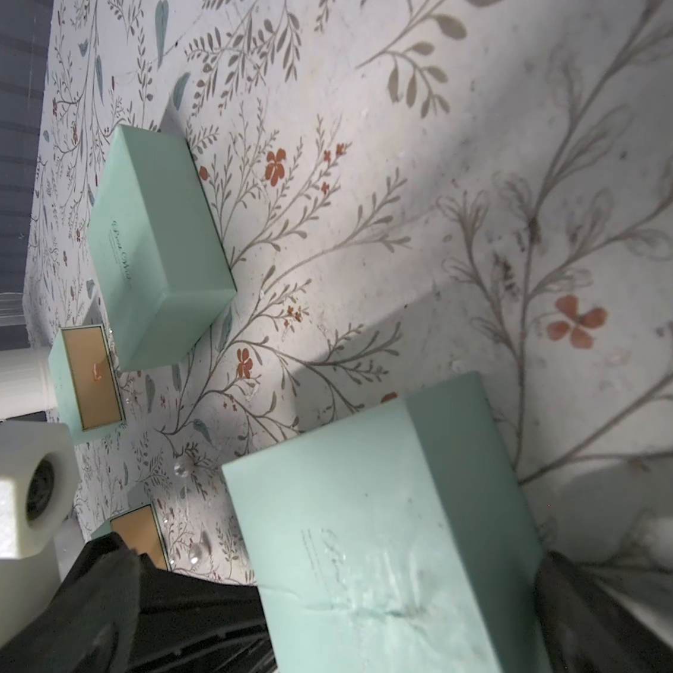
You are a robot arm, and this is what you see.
Operator: For this frame, decide whether the end effector is aligned with the box @ (394,546) to within 30mm. Reply YES or NO.
Robot: YES.
